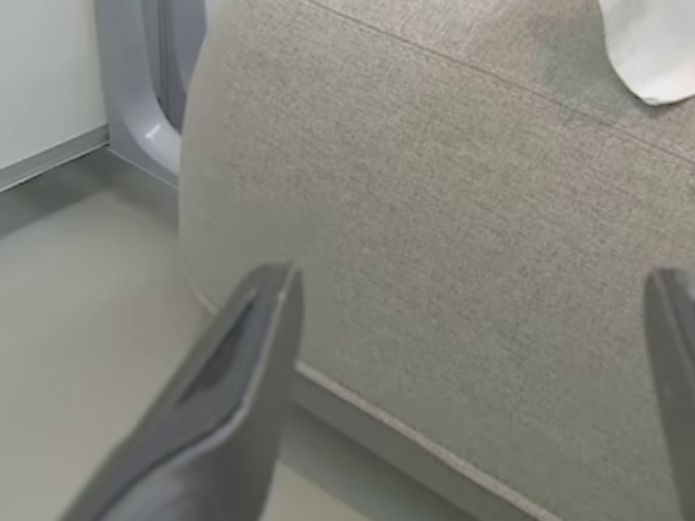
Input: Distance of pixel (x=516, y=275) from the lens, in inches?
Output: 15.4
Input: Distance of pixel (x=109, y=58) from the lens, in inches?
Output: 28.9
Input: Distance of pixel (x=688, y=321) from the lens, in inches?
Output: 3.7
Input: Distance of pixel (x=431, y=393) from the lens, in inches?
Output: 18.1
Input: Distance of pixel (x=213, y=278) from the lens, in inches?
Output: 21.1
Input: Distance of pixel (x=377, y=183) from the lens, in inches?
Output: 16.5
